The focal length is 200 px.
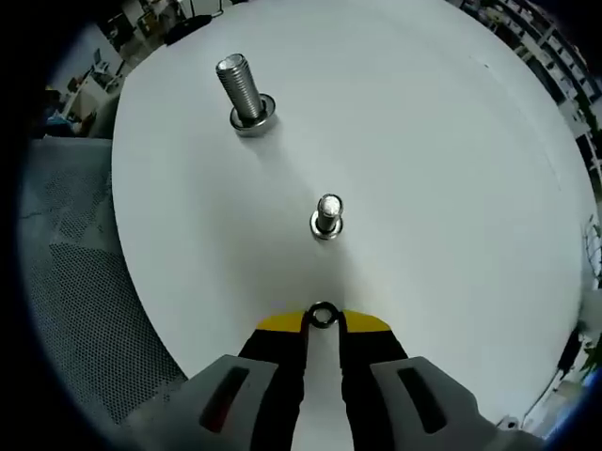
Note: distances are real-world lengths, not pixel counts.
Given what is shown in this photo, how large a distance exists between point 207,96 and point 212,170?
9.4cm

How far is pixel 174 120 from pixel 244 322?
0.203 metres

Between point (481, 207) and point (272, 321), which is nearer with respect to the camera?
point (272, 321)

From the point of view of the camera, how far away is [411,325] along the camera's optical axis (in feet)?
0.391

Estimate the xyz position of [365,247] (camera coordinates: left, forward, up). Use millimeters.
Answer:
(-32, 127, -15)

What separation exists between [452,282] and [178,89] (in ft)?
1.128

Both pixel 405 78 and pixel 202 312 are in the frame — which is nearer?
pixel 202 312

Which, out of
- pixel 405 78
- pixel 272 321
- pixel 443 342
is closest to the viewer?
pixel 272 321

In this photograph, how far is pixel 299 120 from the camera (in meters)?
0.140

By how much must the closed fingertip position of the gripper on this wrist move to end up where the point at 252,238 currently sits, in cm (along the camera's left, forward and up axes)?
(5.4, 0.1, 4.7)

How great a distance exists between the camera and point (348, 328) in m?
0.083

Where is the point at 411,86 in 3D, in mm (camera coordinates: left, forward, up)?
(-94, 145, 137)

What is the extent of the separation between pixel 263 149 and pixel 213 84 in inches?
4.68

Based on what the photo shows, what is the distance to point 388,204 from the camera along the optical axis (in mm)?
130

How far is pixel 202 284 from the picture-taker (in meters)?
0.125

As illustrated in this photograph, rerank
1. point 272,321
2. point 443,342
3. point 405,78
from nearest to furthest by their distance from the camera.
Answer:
1. point 272,321
2. point 443,342
3. point 405,78

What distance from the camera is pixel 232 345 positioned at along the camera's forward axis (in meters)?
0.119

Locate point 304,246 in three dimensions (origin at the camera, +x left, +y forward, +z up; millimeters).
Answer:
(8, 127, -14)

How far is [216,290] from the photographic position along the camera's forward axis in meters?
0.125

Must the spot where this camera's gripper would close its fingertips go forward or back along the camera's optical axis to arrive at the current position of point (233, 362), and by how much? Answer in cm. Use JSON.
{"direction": "back", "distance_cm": 7.4}

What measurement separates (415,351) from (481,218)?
0.123 m

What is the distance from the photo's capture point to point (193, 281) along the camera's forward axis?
0.125 m

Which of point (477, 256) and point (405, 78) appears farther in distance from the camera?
point (405, 78)

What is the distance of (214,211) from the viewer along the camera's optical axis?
13.2cm

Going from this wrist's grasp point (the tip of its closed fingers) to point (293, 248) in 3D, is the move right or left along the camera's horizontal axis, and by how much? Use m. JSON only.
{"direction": "left", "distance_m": 0.026}

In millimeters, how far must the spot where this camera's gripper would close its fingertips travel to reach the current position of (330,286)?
16

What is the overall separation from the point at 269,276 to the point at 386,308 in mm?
82
